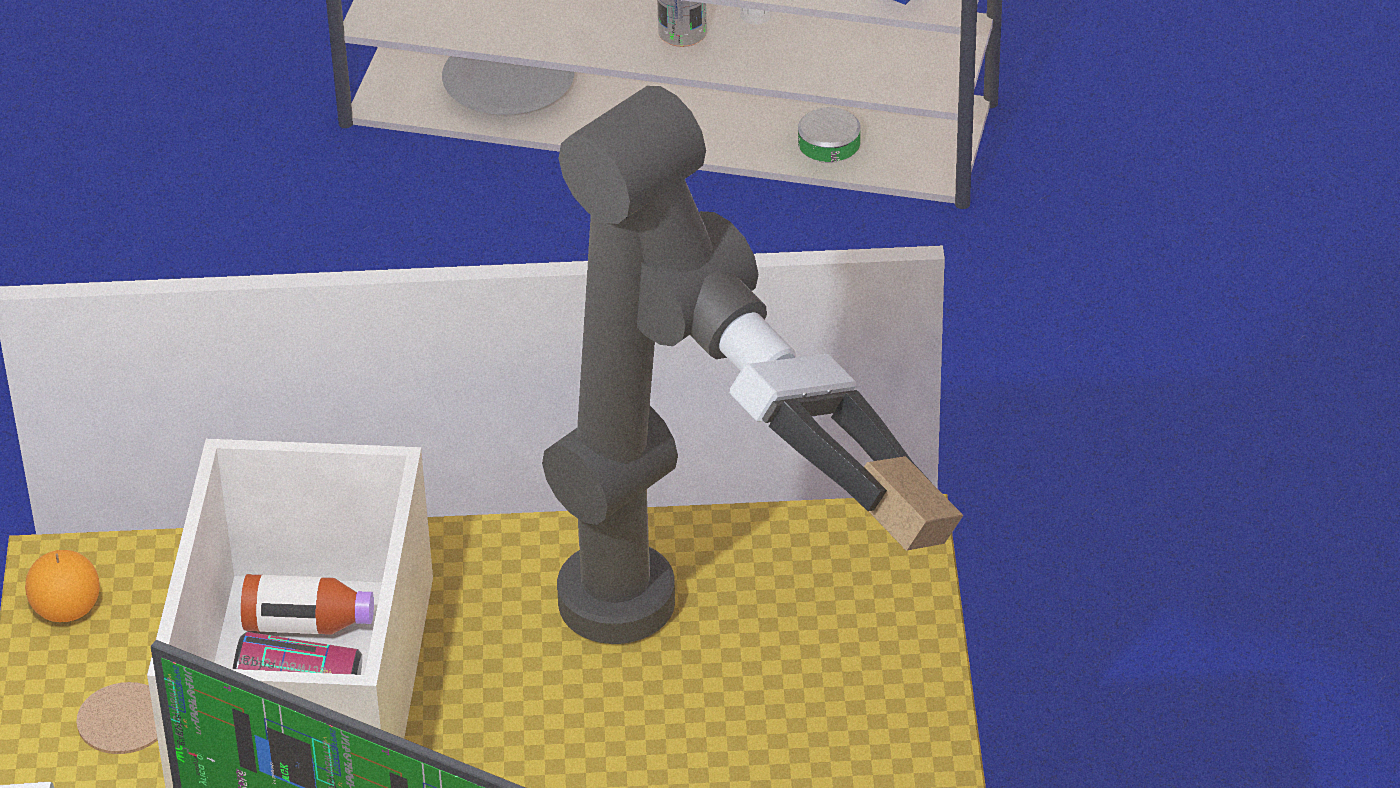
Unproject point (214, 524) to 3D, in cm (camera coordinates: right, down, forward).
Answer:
(-44.7, 12.0, 364.5)

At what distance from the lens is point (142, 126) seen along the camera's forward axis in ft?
17.903

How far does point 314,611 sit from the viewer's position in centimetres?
365.9

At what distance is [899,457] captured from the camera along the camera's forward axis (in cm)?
330.5

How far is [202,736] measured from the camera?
9.972 feet

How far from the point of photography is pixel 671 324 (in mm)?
3381

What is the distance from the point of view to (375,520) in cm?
368.7

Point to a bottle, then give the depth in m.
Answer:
(302, 604), 3.659 m

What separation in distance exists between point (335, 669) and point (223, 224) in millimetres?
1861

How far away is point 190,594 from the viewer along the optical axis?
11.631 ft

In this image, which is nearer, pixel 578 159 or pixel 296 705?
pixel 296 705

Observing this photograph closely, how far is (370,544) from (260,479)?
12.5cm

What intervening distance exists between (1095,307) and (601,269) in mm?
1864

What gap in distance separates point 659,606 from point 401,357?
1.379 feet

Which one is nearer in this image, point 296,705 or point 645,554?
point 296,705

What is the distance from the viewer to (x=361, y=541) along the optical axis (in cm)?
370.8

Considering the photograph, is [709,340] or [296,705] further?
[709,340]

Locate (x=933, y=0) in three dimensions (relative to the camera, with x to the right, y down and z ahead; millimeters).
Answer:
(303, -511, 5147)
